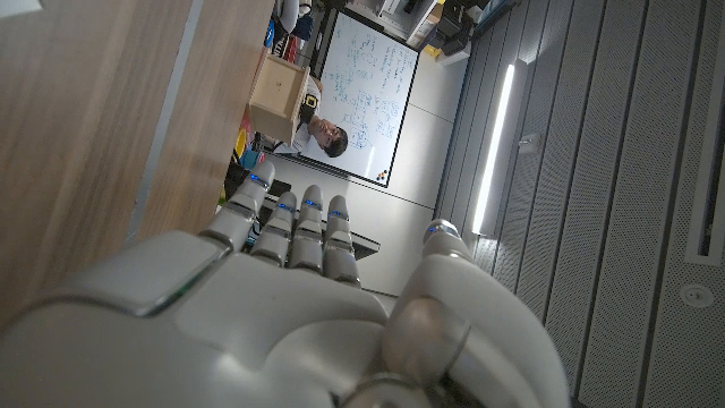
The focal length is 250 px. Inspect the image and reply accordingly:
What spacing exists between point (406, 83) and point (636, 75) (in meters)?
1.412

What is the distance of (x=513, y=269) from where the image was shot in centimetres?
157.3

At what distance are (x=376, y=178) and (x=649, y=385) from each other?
1.725m

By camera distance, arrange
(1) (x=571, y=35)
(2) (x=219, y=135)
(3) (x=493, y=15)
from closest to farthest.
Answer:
(2) (x=219, y=135)
(1) (x=571, y=35)
(3) (x=493, y=15)

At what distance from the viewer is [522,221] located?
1601 mm

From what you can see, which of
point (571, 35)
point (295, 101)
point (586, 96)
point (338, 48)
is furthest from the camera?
point (338, 48)

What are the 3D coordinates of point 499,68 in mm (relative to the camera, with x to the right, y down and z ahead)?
(1216, -1125, 2161)

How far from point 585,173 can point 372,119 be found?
1.436m

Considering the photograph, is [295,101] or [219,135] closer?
[219,135]

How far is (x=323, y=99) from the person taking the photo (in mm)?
2004

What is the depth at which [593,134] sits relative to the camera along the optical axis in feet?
4.355

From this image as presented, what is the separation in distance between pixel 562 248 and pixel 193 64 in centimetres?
169.1

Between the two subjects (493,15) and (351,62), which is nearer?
(351,62)

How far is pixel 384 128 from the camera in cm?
214.3

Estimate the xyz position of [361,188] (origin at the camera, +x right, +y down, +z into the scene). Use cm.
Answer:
(3.9, -18.1, 229.8)

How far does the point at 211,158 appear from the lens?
392 mm

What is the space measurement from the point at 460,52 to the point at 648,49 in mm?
1340

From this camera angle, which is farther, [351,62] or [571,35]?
[351,62]

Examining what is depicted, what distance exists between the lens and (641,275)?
40.21 inches

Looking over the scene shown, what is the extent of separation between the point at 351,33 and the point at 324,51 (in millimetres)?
267

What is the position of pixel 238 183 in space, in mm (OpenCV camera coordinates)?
(-262, -55, 553)

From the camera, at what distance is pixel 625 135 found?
1.189 metres

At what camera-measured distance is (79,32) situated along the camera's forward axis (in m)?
0.143
